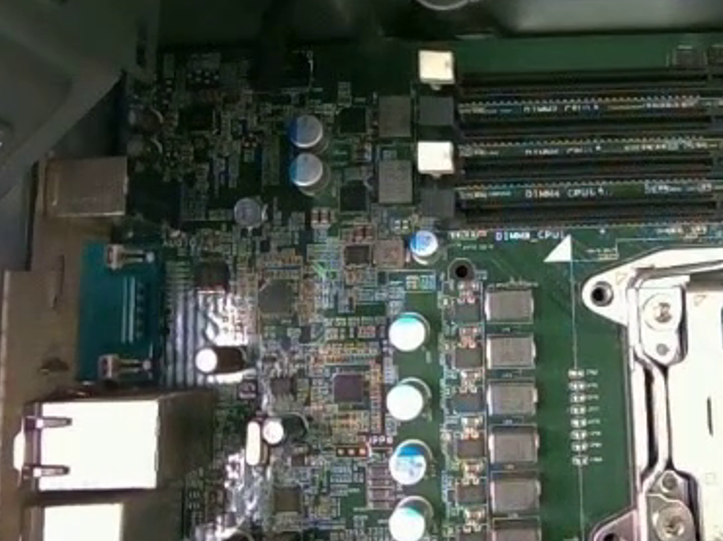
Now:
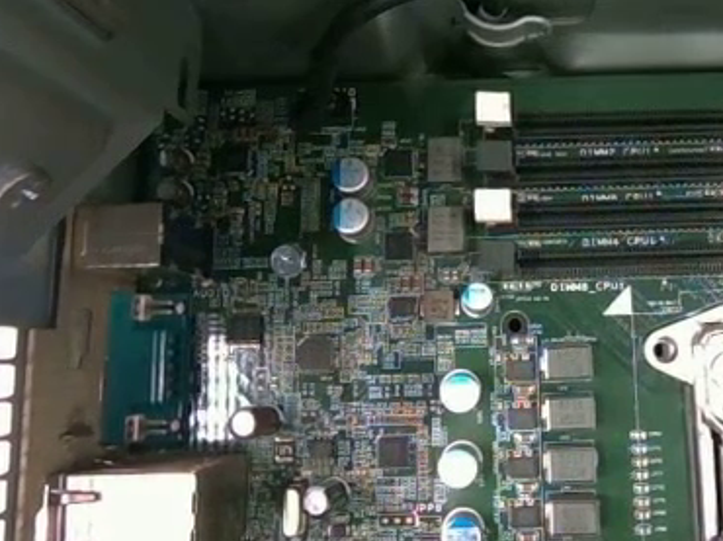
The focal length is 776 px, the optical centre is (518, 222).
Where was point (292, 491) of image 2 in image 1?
[253, 423]
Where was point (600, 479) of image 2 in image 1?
[539, 413]
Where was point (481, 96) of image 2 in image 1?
[424, 55]
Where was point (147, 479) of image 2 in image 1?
[115, 406]
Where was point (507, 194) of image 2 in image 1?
[448, 147]
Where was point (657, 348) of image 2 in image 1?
[595, 292]
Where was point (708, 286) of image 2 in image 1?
[643, 234]
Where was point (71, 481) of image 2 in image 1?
[45, 408]
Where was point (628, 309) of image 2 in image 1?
[567, 256]
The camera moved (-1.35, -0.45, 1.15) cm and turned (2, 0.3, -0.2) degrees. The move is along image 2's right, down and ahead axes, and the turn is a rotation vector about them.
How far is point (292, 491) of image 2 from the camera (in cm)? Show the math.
In image 1: (253, 423)
Lens distortion: small
With the camera's turn undone = (253, 423) rotated by (-2, -0.3, 0.2) degrees = (245, 452)
Disparity in x = 245 − 292 = -47 px
Pixels from centre = 245 − 518 = -273 px
Depth = (focal length × move right − pixels from centre × move ahead) ÷ disparity = (776 × (-1.35) − (-273) × 1.15) ÷ (-47) = (-1047.6 − (-313.95)) ÷ (-47) = -733.65 ÷ (-47) = 15.6 cm
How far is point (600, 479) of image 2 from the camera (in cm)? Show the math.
In image 1: (539, 413)
Lens distortion: small
With the camera's turn undone = (539, 413) rotated by (-2, -0.3, 0.2) degrees = (534, 442)
Disparity in x = 534 − 600 = -66 px
Pixels from centre = 534 − 518 = 16 px
Depth = (focal length × move right − pixels from centre × move ahead) ÷ disparity = (776 × (-1.35) − 16 × 1.15) ÷ (-66) = (-1047.6 − 18.4) ÷ (-66) = -1066 ÷ (-66) = 16.2 cm
